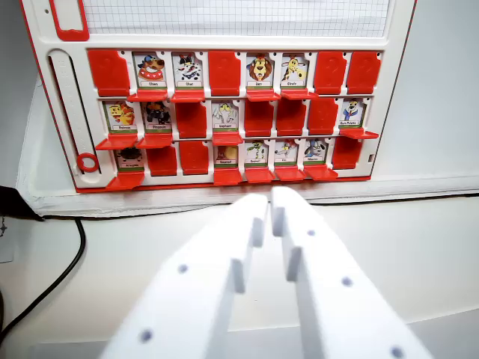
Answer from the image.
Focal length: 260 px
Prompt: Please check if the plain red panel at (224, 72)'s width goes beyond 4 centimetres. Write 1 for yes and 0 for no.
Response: 0

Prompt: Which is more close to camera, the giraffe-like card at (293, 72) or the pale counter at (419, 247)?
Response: The giraffe-like card

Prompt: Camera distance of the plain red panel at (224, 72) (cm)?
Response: 23 centimetres

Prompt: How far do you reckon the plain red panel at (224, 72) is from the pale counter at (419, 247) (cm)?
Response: 28 centimetres

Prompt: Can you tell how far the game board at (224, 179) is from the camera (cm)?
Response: 26 centimetres

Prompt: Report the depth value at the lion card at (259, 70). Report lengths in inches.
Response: 9 inches

